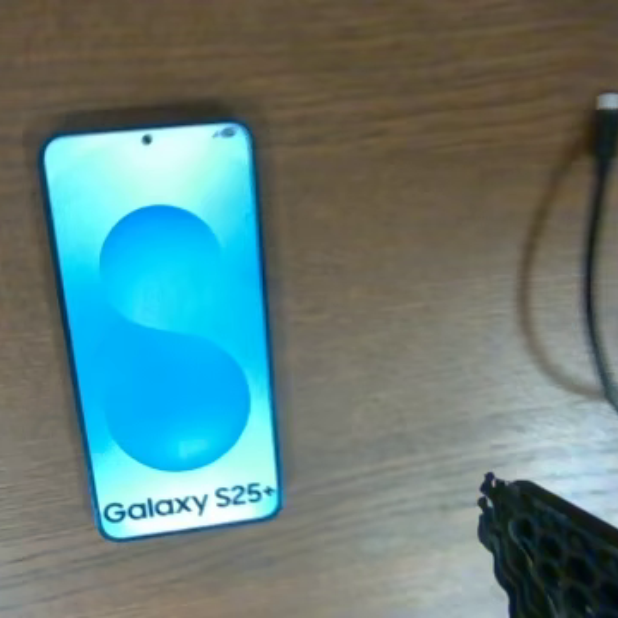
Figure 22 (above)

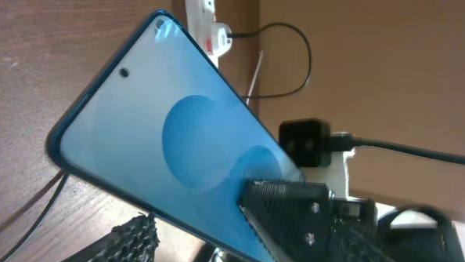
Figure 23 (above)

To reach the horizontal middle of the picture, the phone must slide right.
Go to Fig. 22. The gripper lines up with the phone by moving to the left.
